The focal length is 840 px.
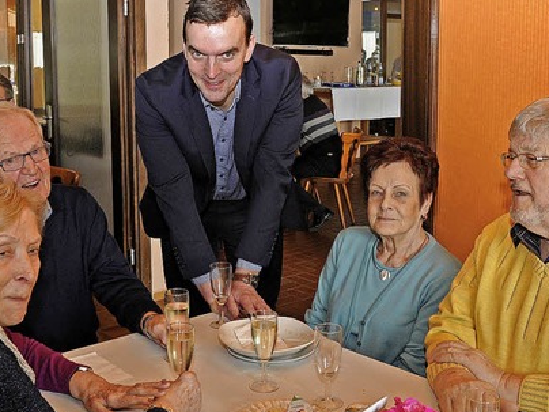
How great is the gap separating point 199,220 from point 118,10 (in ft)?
8.95

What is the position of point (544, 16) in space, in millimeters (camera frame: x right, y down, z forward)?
(893, -626, 2842)

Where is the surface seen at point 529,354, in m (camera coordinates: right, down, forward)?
(0.58, 0.34, 1.94)

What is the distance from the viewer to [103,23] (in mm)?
5419

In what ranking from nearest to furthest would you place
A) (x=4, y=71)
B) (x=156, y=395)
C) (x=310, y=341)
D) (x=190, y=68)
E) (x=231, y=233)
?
(x=156, y=395), (x=310, y=341), (x=190, y=68), (x=231, y=233), (x=4, y=71)

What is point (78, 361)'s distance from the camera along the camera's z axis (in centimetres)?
204

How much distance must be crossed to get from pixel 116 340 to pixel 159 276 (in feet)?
10.7

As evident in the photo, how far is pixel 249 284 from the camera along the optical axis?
2448mm

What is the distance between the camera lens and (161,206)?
2.87 meters

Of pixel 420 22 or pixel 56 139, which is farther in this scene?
pixel 56 139

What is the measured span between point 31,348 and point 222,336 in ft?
1.53

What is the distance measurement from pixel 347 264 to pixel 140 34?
3046mm

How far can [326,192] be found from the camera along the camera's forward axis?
963 centimetres

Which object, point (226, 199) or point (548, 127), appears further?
point (226, 199)

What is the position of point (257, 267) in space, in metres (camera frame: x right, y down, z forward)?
(-0.06, 0.20, 2.82)

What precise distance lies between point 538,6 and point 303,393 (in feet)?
5.53

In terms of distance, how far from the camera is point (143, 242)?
5341mm

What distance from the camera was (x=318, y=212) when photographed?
10.6 feet

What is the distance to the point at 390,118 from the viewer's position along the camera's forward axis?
1309cm

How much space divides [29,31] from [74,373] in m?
5.25

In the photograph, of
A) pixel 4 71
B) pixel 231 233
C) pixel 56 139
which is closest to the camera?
pixel 231 233

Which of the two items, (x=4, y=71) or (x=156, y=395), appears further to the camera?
(x=4, y=71)

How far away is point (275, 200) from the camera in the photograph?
2.88 metres
